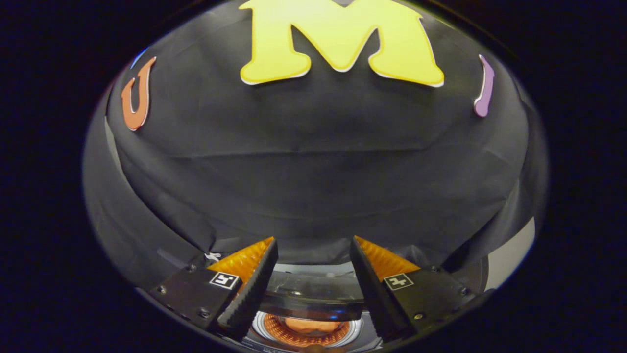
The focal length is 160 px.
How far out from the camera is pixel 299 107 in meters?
0.250

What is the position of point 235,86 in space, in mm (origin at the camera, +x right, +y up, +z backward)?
(-150, 192, -208)

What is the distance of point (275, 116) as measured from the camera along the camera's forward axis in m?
0.264

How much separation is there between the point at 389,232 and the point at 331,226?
0.302 m

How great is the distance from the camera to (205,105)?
0.751ft

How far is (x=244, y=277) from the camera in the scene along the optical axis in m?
0.073

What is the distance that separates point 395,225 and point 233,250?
3.161ft

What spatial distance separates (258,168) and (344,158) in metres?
0.205

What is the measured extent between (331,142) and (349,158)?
0.202 ft

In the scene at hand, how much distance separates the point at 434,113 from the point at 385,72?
15.0cm

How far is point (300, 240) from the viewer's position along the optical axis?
0.738m

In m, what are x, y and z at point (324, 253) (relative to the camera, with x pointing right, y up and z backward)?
(0.034, -0.473, -0.785)

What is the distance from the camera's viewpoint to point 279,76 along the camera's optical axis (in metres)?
0.198

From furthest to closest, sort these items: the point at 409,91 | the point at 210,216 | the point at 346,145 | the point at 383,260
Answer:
the point at 210,216 → the point at 346,145 → the point at 409,91 → the point at 383,260

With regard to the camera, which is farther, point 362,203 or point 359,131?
point 362,203

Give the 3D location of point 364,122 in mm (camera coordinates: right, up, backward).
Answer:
(88, 120, -271)

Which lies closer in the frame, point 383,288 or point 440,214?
point 383,288

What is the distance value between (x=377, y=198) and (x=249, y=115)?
1.392 ft

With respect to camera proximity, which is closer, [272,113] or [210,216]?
[272,113]

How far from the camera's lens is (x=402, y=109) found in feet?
0.789

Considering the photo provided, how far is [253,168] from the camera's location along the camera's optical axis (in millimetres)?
370

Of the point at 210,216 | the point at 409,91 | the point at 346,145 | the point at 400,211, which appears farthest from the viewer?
the point at 210,216

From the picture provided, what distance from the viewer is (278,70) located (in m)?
0.188
